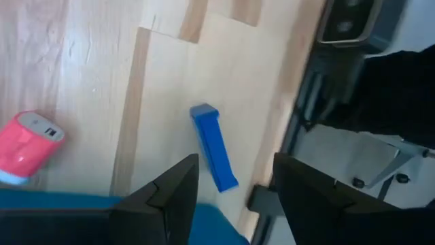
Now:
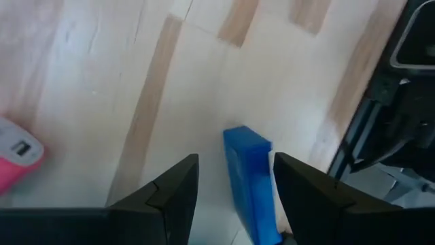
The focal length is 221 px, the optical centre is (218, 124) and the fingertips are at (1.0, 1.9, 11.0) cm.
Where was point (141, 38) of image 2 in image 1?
[121, 49]
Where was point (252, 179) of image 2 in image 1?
[211, 138]
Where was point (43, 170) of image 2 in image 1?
[66, 151]
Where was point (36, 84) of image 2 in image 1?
[53, 89]
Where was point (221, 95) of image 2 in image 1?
[188, 82]
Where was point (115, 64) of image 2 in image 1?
[106, 70]
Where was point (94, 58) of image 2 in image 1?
[90, 67]
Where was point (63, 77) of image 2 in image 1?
[71, 82]
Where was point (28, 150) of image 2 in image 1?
[55, 133]
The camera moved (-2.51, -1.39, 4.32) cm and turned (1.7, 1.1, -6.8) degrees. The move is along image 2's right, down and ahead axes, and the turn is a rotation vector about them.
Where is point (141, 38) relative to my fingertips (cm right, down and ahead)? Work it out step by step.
Same point in image 1: (121, 49)
Lens distortion: small
Corrected for the turn = (121, 49) rotated by (-1.7, -1.1, 6.8) degrees = (126, 45)
Shift in x = 126 - 141 = -15 px
Pixels from centre = 126 - 218 = -92 px
Depth = (focal length · move right - pixels from centre · move ahead) / shift = (221 · (-2.51) - (-92) · 4.32) / (-15) = (-554.71 - (-397.44)) / (-15) = -157.27 / (-15) = 10.5 cm
Right of the camera = (x - centre x) · depth / focal length = (141 - 218) · 10.5 / 221 = -3.7 cm
Down from the camera = (y - centre y) · depth / focal length = (38 - 124) · 10.5 / 221 = -4.1 cm
Offset = (right, down, depth) - fingertips = (-3.7, -4.1, 10.5) - (1.0, 1.9, 11.0) = (-4.7, -6.0, -0.5) cm
Is that point where the fingertips would close? no
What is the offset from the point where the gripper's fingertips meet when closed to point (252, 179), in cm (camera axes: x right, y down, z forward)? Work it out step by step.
Same point in image 1: (211, 138)
Lens distortion: small
Corrected for the turn = (211, 138) rotated by (-1.7, -1.1, 6.8) degrees = (205, 143)
Shift in x = 205 - 252 = -47 px
Pixels from centre = 205 - 218 = -13 px
Depth = (focal length · move right - pixels from centre · move ahead) / shift = (221 · (-2.51) - (-13) · 4.32) / (-47) = (-554.71 - (-56.16)) / (-47) = -498.55 / (-47) = 10.6 cm
Right of the camera = (x - centre x) · depth / focal length = (252 - 218) · 10.6 / 221 = 1.6 cm
Down from the camera = (y - centre y) · depth / focal length = (179 - 124) · 10.6 / 221 = 2.6 cm
Offset = (right, down, depth) - fingertips = (1.6, 2.6, 10.6) - (1.0, 1.9, 11.0) = (0.6, 0.7, -0.4) cm
Is that point where the fingertips would close? yes
